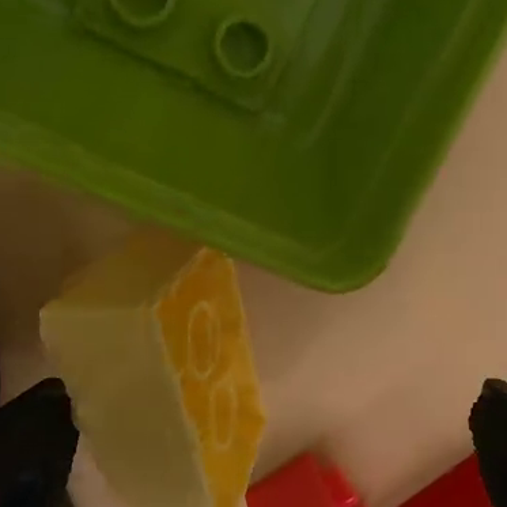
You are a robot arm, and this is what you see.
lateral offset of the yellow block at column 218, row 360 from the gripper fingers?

left by 0.9 centimetres

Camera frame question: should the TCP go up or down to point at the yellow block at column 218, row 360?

up

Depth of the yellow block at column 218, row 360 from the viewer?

around 8.8 centimetres

